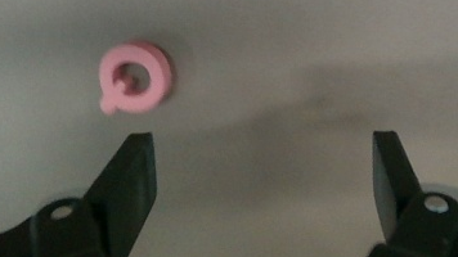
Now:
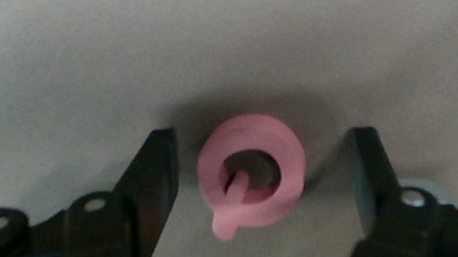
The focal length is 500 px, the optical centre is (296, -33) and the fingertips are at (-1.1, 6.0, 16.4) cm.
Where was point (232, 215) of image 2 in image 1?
[115, 99]
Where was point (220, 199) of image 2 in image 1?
[110, 88]
